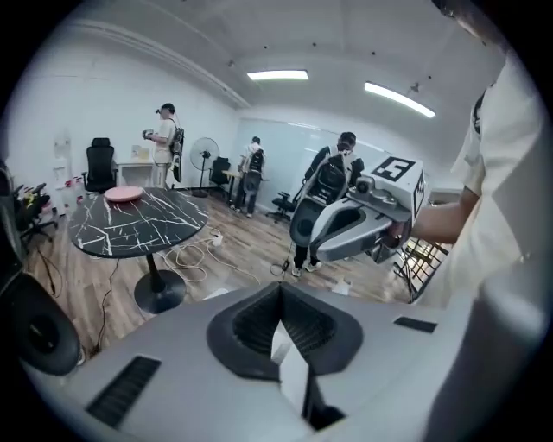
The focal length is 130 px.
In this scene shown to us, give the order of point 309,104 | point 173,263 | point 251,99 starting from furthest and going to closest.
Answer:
point 251,99 > point 309,104 > point 173,263

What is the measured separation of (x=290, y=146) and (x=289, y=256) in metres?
2.61

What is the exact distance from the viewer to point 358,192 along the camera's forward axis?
6.42 inches

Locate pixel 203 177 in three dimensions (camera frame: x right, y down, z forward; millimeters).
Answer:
(-2062, -1197, 3264)

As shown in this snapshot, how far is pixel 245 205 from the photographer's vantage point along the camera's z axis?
10.506 feet

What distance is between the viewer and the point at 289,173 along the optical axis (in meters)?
3.13

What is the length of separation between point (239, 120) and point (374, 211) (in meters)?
4.48

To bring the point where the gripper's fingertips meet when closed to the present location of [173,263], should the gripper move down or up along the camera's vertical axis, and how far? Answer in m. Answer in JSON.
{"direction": "down", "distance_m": 0.376}

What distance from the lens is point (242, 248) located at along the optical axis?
169.4 cm

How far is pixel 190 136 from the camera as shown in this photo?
2.45m

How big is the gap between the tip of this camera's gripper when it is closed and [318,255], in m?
0.04

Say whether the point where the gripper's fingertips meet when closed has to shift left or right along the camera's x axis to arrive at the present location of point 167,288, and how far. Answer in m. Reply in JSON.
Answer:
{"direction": "left", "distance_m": 0.869}

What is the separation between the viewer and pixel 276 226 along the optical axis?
271.0cm

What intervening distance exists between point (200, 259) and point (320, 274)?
1.47 m

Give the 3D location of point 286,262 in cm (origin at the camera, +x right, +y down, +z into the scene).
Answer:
(12.1, 56.0, 168.2)

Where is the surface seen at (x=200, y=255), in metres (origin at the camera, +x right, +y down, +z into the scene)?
(-0.857, 0.390, 1.297)

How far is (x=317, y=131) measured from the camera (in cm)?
264.7

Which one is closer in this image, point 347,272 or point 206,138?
point 347,272

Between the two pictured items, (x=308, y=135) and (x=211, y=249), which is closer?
(x=211, y=249)

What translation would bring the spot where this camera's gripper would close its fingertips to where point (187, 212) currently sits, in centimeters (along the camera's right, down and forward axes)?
(-50.4, -9.4, 53.1)

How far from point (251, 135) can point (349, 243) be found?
4.01 metres

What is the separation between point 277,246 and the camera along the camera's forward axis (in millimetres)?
2007

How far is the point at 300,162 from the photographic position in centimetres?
297.0

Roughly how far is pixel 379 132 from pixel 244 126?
3527mm

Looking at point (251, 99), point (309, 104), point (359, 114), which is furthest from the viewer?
point (251, 99)

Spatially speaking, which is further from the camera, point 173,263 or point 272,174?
point 272,174

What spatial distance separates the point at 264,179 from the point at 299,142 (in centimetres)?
129.5
